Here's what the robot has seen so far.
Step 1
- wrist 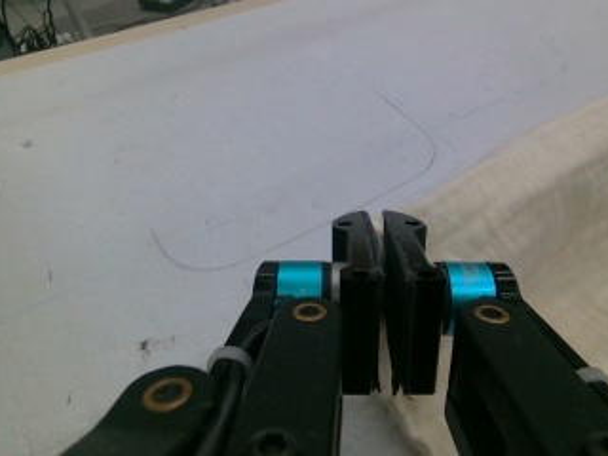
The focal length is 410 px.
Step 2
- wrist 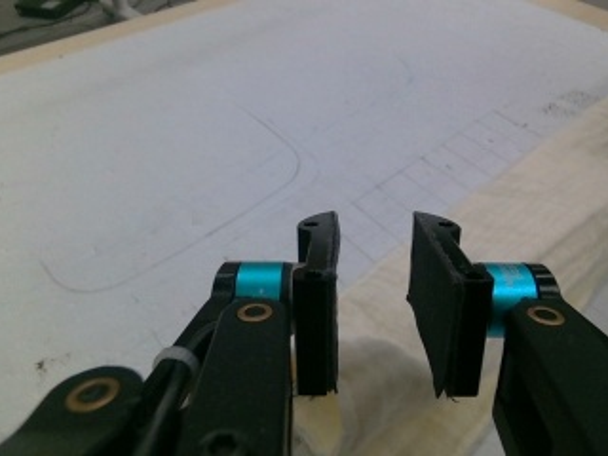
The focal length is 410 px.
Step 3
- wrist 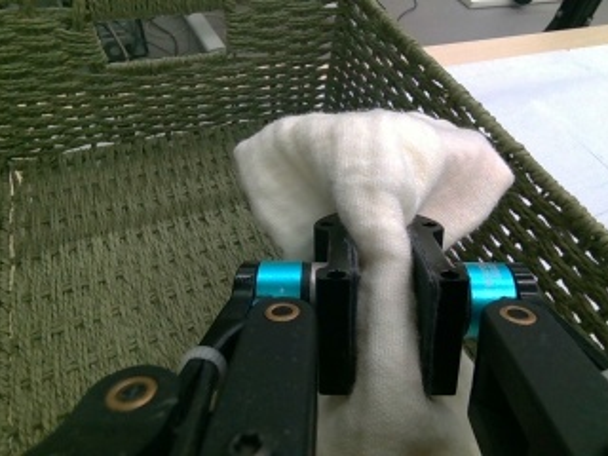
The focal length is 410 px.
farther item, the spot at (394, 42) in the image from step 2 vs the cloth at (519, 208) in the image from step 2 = The spot at (394, 42) in the image from step 2.
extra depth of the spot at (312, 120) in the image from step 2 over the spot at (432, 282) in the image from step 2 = 0.188m.
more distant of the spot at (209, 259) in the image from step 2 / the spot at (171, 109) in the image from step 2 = The spot at (171, 109) in the image from step 2.
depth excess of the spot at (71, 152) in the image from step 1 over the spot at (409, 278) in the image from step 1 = 0.153m.
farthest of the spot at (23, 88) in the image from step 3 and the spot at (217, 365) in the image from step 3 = The spot at (23, 88) in the image from step 3.
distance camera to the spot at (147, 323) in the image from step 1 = 0.158m.
